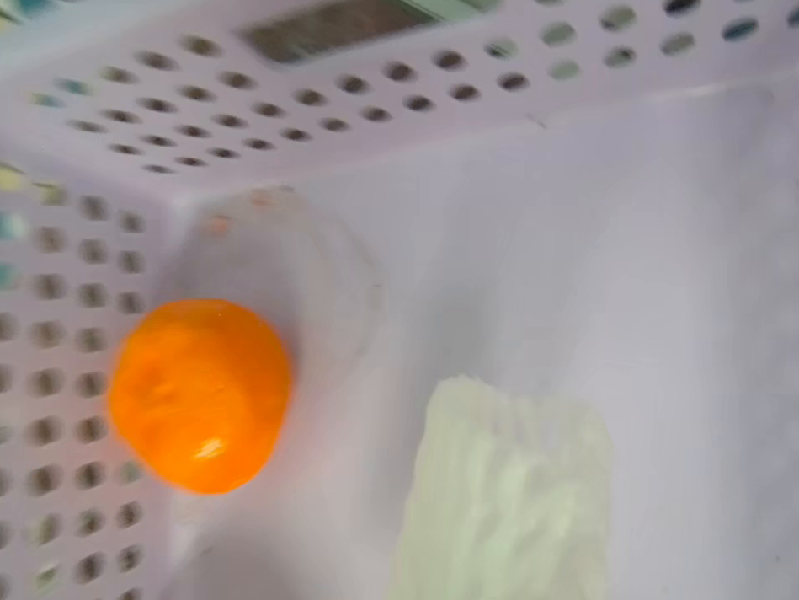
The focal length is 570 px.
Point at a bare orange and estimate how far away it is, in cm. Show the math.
Location: (199, 396)
Opposite edges: (117, 366), (283, 419)
Apparent span = sqrt((283 - 117)^2 + (419 - 366)^2) = 174 px
Physical span ≈ 5.6 cm
Depth = focal length * physical span / apparent span = 570 * 5.6 / 174 = 18.3 cm
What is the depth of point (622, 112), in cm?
17.7
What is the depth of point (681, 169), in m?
0.171
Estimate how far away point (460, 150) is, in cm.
19.5
